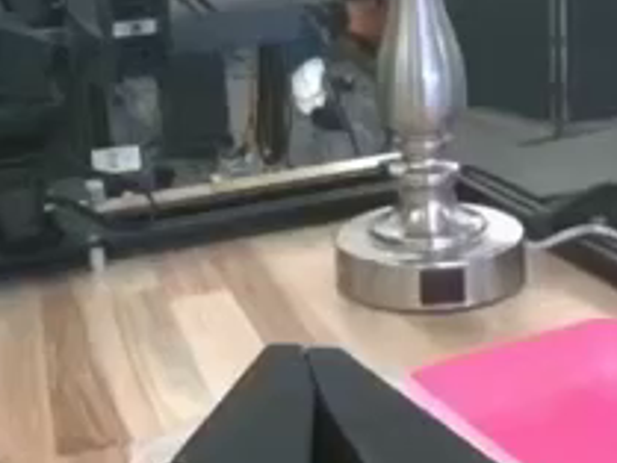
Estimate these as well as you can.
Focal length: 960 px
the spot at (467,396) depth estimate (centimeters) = 48.0
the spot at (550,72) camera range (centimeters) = 441.6
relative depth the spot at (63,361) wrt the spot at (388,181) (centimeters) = -25.9
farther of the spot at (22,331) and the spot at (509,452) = spot at (22,331)
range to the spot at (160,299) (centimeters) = 67.1
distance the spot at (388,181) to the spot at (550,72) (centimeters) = 376.6
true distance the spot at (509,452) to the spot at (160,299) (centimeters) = 29.7
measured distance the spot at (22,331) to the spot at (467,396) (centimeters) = 30.9
